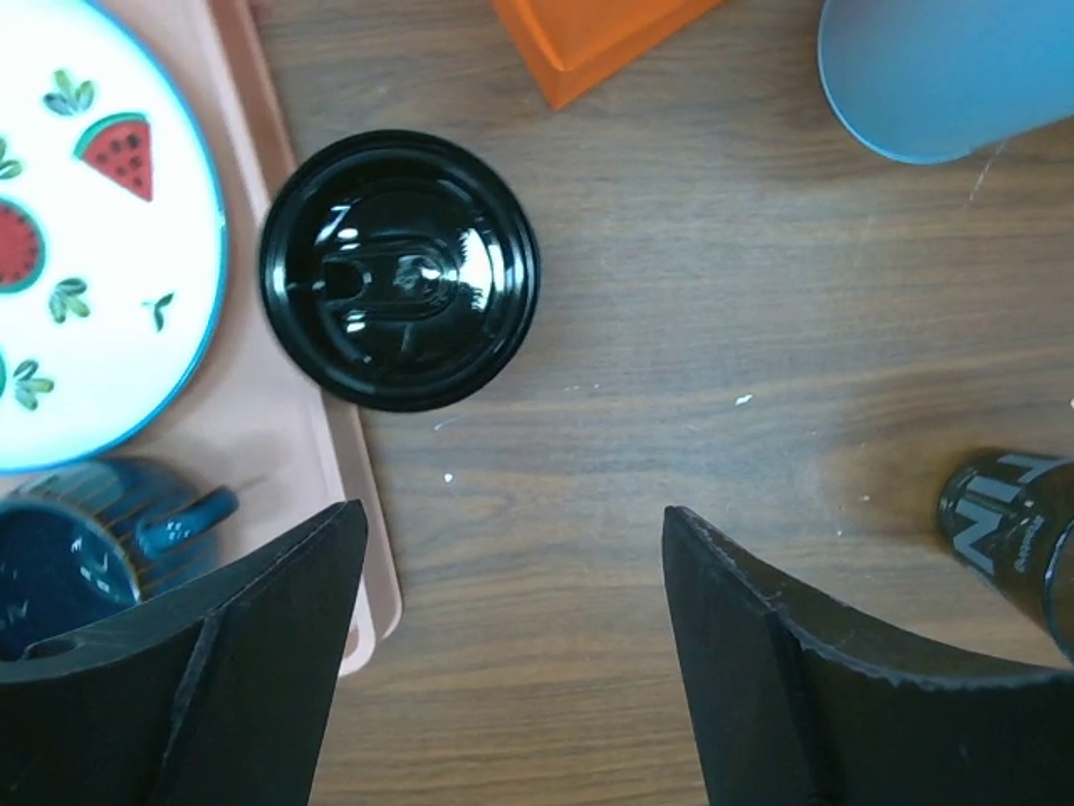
> In three-dimensional space, how far apart are the dark blue mug at <67, 554> and the watermelon-patterned plate at <84, 252>?
a. 20.8 cm b. 12.6 cm c. 7.7 cm d. 34.2 cm
b
> would the takeout coffee at <400, 269> be more than 20 cm across
a. No b. Yes
a
> which is nearer, the watermelon-patterned plate at <84, 252> or the takeout coffee at <400, 269>
a. the takeout coffee b. the watermelon-patterned plate
a
> Report the depth value at the dark blue mug at <67, 554>.
a. 16.7 cm b. 25.6 cm
b
